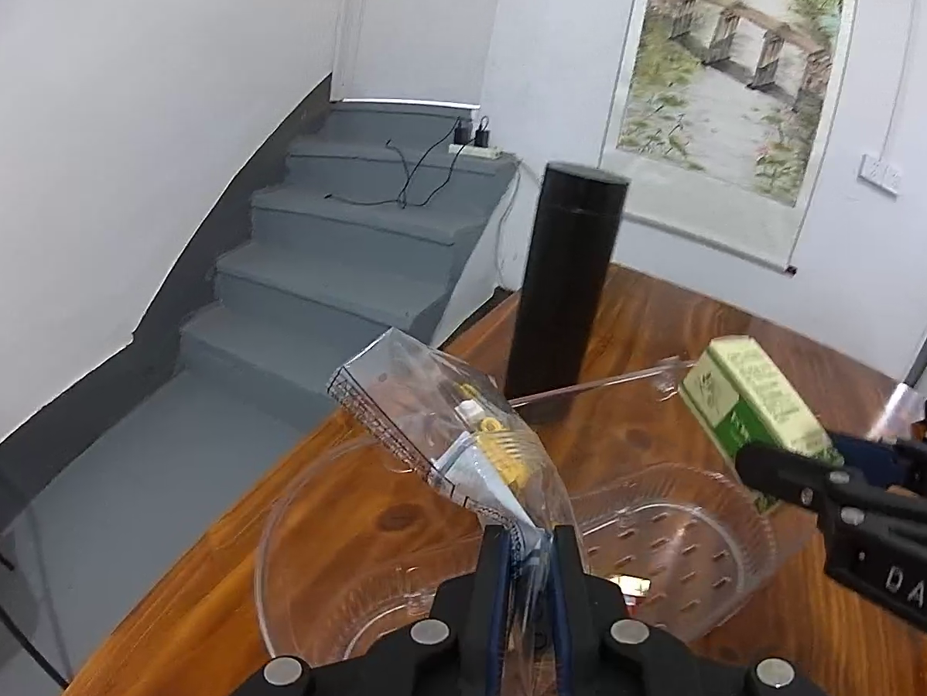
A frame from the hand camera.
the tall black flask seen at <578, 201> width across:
2.2 inches.
